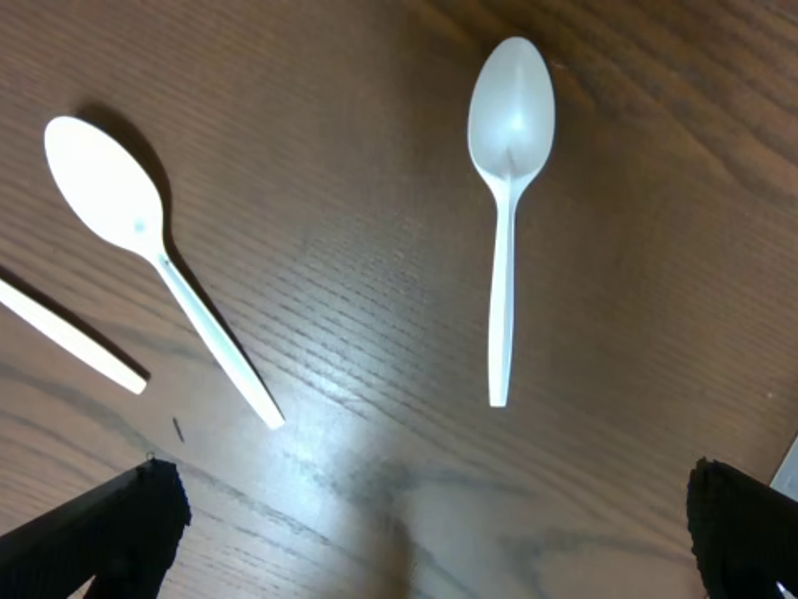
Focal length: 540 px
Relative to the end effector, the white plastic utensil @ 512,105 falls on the right.
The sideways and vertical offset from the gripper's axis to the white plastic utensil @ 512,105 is 0.04 meters to the right and 0.05 meters up.
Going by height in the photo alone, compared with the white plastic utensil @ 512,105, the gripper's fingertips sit lower.
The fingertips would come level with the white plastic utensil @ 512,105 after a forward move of 0.18 meters.
